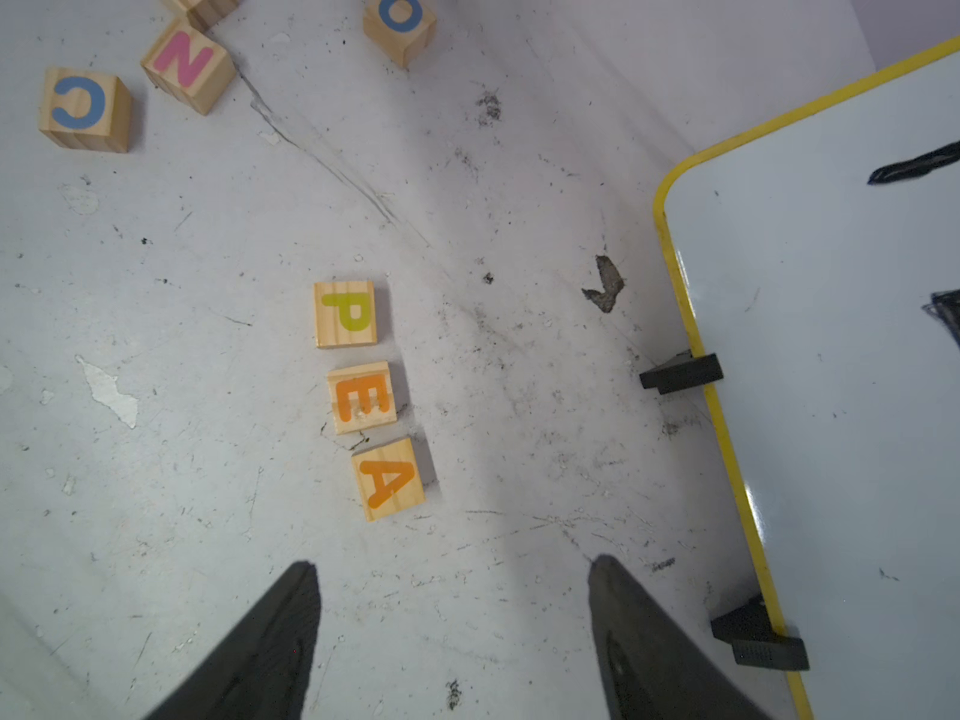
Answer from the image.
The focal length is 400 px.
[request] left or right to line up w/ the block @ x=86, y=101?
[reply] Easy: left.
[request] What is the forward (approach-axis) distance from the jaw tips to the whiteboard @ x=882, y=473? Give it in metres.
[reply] 0.084 metres more.
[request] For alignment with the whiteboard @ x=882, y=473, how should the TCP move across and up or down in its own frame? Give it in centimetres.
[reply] It's 20.1 centimetres right and 4.4 centimetres down.
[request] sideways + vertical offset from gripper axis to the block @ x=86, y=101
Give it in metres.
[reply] Move the gripper 0.173 metres left and 0.101 metres up.
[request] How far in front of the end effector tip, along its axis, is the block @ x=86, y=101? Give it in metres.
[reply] 0.154 metres more.
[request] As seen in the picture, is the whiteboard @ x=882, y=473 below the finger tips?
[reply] No.
